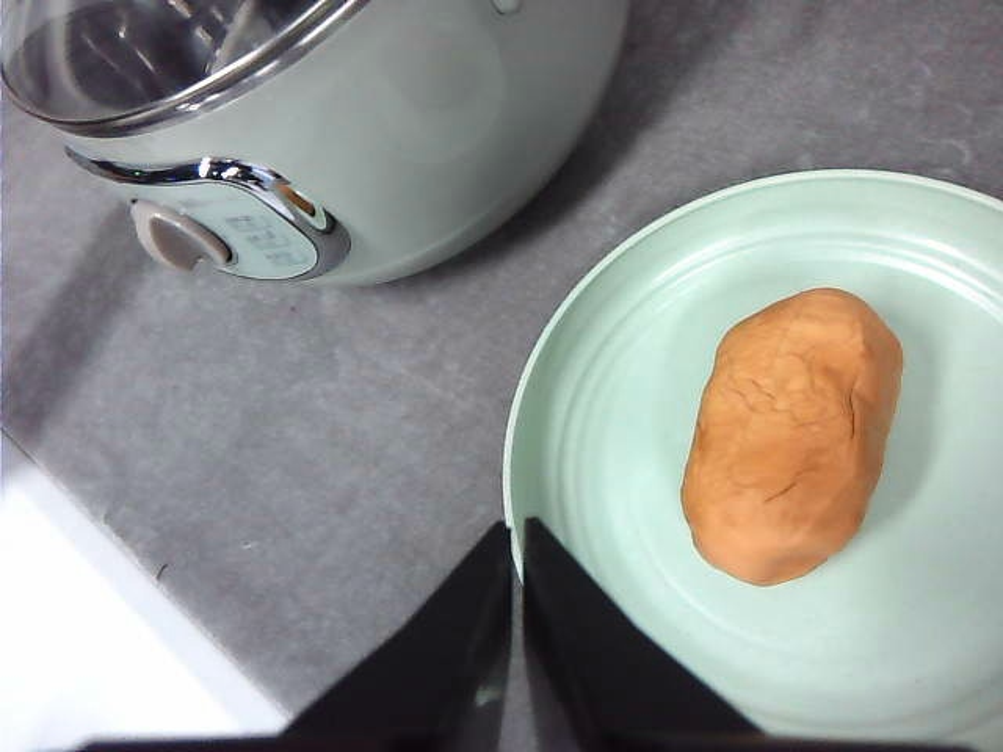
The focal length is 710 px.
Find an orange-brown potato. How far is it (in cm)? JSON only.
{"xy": [800, 400], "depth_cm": 19.5}
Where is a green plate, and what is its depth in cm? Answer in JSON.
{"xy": [879, 646], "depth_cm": 21.4}
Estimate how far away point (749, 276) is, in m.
0.266
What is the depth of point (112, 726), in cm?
32.2
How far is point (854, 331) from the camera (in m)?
0.199
